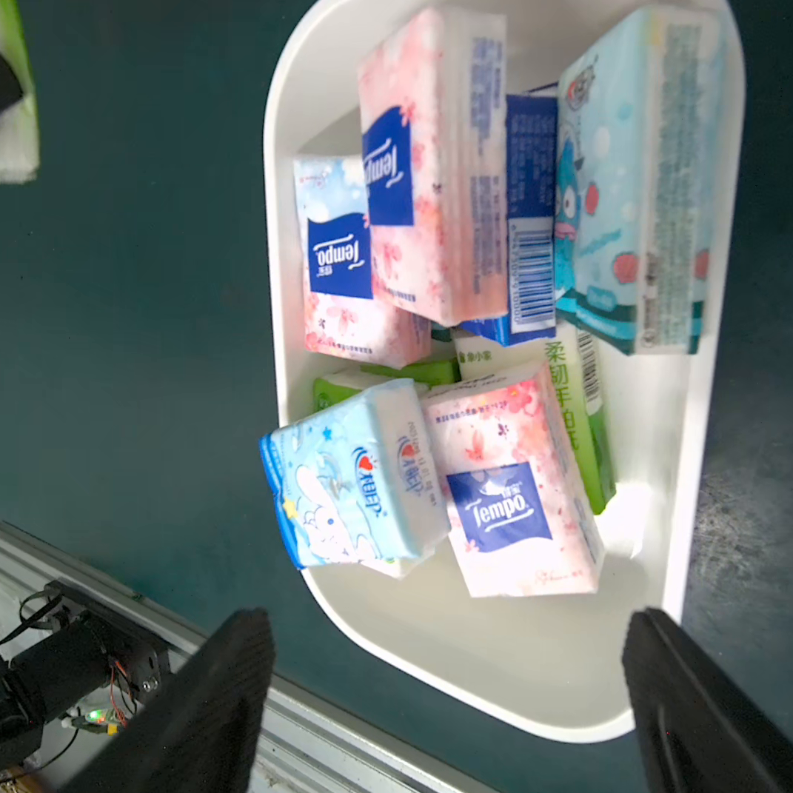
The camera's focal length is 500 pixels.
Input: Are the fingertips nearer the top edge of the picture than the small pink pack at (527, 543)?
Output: no
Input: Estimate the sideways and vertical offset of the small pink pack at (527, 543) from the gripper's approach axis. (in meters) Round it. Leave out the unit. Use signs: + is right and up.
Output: +0.03, -0.04
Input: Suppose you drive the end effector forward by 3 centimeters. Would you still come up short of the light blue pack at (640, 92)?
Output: yes
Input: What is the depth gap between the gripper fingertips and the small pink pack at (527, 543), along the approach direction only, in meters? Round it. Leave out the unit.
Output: 0.07
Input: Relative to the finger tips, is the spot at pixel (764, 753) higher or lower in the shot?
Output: lower
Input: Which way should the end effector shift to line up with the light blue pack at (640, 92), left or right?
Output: right
